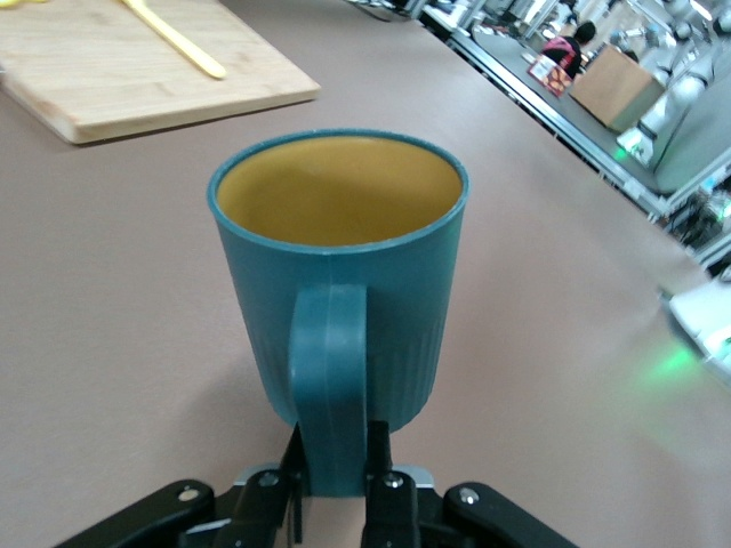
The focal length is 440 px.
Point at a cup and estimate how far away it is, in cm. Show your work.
Position in the image: (338, 222)
Edge pixels: (320, 130), (407, 422)
Apparent size = sqrt((407 - 320)^2 + (422 - 130)^2) = 305 px
True size: about 10.7 cm
Distance = focal length * true size / apparent size = 440 * 10.7 / 305 = 15.4 cm
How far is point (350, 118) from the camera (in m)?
0.588
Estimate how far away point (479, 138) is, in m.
0.883
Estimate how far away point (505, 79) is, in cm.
185.7
